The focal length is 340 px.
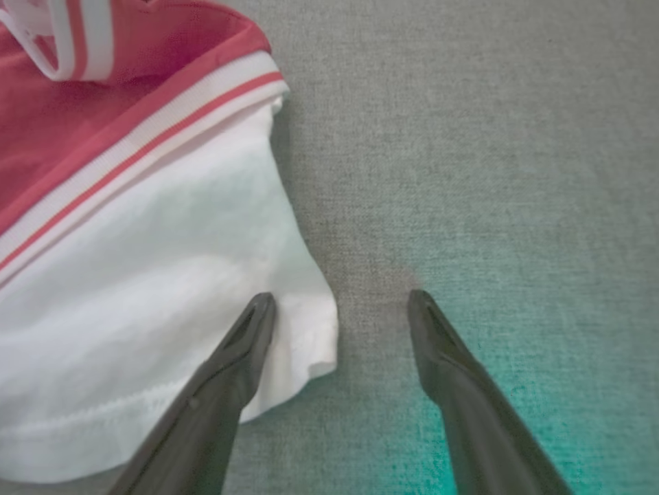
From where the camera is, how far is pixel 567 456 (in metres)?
0.08

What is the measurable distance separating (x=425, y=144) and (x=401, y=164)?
0.01m

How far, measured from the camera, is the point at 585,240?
10.3 centimetres

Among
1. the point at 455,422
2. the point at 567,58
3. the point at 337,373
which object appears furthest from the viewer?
the point at 567,58

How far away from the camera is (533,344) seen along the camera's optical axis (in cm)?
9.2

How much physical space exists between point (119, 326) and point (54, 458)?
0.04 meters

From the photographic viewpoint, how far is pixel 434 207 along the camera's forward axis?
11.1 centimetres

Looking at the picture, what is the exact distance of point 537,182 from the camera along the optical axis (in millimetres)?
112

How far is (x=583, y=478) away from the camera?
0.08 m

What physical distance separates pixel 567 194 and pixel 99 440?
0.517ft

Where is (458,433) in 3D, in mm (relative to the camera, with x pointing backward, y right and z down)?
(-66, 27, 38)

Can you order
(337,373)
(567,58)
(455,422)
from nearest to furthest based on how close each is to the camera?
1. (455,422)
2. (337,373)
3. (567,58)

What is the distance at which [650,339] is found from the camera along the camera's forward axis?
0.09m

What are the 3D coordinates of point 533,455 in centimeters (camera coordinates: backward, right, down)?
(-5.4, 3.5, 3.6)

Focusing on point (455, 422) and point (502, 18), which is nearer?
point (455, 422)

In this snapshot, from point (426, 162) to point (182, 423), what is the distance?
0.344 feet

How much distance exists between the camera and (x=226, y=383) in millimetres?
74

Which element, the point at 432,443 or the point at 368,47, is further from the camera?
the point at 368,47

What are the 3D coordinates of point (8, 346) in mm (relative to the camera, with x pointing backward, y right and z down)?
(-95, -94, 29)

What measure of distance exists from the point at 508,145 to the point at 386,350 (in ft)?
0.27

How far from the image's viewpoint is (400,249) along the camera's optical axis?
4.19 inches

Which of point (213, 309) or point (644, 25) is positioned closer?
point (213, 309)

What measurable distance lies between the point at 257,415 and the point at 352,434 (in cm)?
2.7
